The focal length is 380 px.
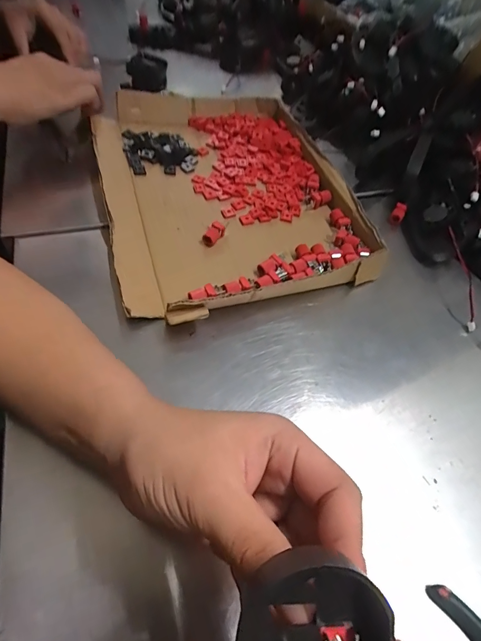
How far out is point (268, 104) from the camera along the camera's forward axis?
0.524 m

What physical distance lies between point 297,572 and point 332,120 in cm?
57.1

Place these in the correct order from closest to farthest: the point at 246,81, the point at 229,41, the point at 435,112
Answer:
the point at 435,112 → the point at 246,81 → the point at 229,41

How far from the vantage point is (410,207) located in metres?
0.446

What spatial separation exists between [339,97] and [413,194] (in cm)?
19.4

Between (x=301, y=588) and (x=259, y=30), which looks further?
(x=259, y=30)

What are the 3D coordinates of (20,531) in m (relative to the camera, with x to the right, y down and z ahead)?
(-0.144, 0.138, 0.246)

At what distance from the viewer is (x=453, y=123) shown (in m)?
0.486

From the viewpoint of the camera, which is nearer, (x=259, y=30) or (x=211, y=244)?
(x=211, y=244)

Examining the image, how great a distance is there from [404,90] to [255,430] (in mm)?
504

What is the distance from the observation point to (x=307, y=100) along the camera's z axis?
57.6 cm

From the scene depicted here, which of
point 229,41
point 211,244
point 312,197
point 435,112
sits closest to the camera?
point 211,244

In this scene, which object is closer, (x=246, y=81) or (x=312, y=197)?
(x=312, y=197)

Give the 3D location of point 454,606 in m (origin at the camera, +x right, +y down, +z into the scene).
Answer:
(0.125, 0.168, 0.221)

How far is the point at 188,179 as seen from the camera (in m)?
0.444

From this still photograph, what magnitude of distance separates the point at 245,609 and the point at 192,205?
1.203 ft

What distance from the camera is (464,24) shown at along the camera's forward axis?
0.565 metres

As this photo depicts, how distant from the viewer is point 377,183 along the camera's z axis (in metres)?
0.501

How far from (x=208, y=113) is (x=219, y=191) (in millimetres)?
156

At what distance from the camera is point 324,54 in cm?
62.2

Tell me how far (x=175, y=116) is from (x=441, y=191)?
355 mm

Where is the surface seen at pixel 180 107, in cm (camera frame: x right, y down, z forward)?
(-8.3, -29.2, 51.6)

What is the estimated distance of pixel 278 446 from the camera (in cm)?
17.7
